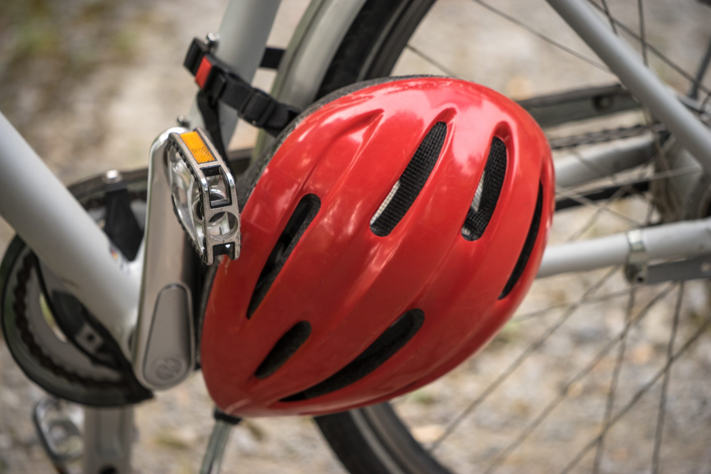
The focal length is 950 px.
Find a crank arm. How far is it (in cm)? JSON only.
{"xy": [165, 285], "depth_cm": 66.4}
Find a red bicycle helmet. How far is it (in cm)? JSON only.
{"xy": [377, 247], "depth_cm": 59.4}
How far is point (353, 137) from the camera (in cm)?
59.6
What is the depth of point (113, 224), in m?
0.725
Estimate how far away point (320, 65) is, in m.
0.698
